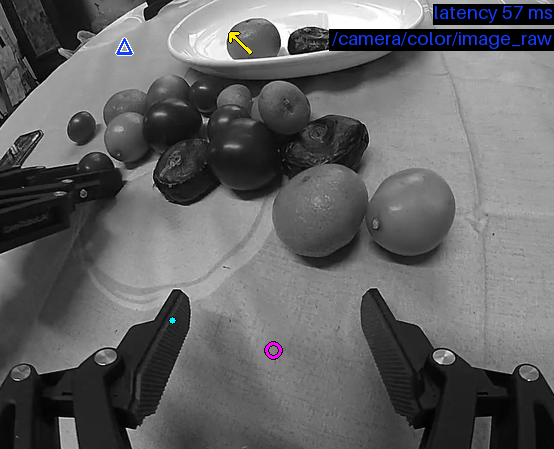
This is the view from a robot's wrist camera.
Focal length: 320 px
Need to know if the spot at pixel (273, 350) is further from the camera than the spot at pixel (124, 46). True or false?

False

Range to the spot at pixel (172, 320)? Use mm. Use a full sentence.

Looking through the camera, the spot at pixel (172, 320) is about 98 millimetres away.

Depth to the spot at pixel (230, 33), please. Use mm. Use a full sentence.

The spot at pixel (230, 33) is at a depth of 225 millimetres.

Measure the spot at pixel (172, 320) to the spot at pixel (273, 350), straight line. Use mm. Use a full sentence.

Taking depth into account, the spot at pixel (172, 320) and the spot at pixel (273, 350) are 46 millimetres apart.

